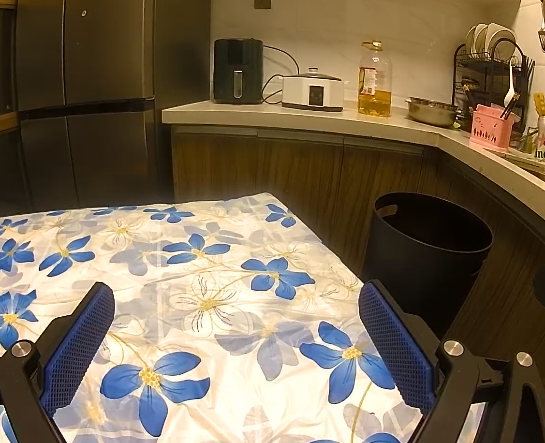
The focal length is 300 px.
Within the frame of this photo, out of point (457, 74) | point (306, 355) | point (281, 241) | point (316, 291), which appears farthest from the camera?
point (457, 74)

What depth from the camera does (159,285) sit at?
35.7cm

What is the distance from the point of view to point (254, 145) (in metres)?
0.999

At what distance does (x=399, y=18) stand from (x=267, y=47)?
0.722 metres

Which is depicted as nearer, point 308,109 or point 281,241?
point 281,241

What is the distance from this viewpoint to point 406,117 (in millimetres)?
1328

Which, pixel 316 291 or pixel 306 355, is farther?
pixel 316 291

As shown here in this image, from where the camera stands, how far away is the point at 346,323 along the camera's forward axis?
0.333m

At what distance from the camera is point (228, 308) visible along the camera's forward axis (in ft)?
1.103

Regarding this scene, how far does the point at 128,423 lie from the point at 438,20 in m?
1.845

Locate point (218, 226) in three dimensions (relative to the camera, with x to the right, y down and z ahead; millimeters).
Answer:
(-99, 10, 543)

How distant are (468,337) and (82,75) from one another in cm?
144.3

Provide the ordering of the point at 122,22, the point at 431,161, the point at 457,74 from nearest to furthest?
the point at 122,22 → the point at 431,161 → the point at 457,74

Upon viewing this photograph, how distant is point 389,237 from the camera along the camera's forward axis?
0.415 metres

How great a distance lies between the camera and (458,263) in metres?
0.356

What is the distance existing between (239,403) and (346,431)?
104 mm

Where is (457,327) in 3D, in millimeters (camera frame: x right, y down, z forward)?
(523, 297, 682)

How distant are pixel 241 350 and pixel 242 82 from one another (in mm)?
1143

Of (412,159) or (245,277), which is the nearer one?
(245,277)

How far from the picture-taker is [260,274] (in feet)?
1.333

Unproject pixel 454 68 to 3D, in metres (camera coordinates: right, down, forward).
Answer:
(1.003, -0.779, 1.221)

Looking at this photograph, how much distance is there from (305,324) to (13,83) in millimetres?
1490

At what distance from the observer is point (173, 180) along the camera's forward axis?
1095 mm
